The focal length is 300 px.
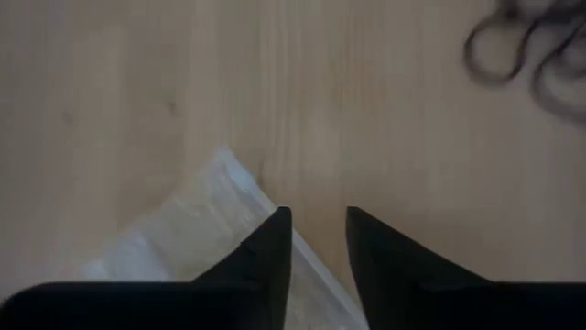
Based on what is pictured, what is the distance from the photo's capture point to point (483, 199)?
13.9cm

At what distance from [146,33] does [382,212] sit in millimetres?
170

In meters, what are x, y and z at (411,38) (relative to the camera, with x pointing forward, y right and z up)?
(0.152, 0.060, 0.067)

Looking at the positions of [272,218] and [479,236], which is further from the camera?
[479,236]

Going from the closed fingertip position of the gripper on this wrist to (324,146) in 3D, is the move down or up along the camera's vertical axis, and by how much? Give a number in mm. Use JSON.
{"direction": "up", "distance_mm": 30}

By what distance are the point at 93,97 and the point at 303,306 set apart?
0.171 meters

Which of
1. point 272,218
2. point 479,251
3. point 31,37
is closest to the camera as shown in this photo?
point 272,218

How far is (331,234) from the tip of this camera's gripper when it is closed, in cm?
4.2

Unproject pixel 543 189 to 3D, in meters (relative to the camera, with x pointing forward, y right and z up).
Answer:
(0.135, 0.115, -0.010)

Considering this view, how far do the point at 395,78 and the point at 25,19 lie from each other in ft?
0.776

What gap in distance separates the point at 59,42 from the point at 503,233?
0.274m

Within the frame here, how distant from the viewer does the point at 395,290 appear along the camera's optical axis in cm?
6.8

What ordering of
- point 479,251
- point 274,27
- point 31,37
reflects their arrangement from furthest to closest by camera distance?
point 31,37 → point 274,27 → point 479,251

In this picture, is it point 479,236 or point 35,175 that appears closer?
point 479,236

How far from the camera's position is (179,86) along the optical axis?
169mm

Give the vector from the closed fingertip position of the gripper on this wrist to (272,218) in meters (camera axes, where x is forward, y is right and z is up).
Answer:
(-0.016, -0.017, 0.003)

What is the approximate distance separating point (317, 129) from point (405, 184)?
5.2 cm

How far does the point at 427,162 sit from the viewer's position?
5.69 inches

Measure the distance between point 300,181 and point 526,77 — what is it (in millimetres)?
120

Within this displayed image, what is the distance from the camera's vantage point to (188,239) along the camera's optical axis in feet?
0.524

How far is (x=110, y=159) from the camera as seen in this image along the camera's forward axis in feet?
0.565

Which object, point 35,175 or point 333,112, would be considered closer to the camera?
point 333,112

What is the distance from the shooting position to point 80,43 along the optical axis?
183 millimetres

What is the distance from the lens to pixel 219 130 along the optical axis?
0.163 m

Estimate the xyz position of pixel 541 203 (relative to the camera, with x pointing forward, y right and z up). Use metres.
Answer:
(0.135, 0.114, -0.017)

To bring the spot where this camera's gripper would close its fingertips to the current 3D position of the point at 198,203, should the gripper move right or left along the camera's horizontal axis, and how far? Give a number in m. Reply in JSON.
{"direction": "left", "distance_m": 0.063}

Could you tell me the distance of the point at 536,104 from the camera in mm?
139
